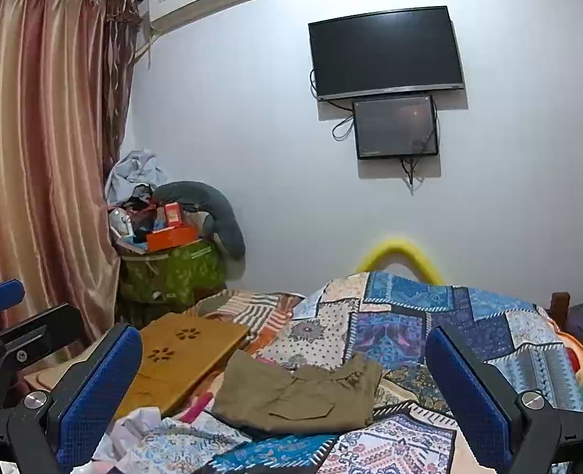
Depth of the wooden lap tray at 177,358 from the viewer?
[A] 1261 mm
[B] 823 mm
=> B
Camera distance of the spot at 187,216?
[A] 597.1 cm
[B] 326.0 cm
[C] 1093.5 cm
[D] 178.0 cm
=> D
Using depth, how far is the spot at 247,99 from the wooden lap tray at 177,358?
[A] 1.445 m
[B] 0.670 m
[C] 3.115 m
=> A
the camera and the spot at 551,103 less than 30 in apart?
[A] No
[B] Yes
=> A
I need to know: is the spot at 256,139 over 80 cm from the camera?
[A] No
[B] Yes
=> B
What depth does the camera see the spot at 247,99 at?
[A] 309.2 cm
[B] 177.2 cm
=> B
